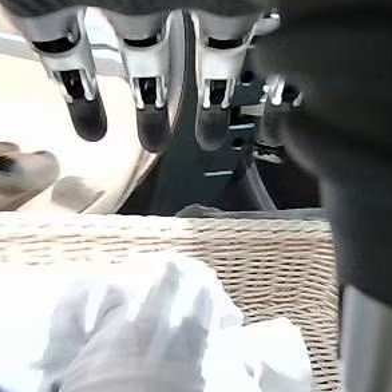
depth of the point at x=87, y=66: 0.15 m
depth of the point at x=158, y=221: 0.30 m
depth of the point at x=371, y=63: 0.05 m
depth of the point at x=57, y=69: 0.14 m
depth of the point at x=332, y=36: 0.06 m
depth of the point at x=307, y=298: 0.34 m
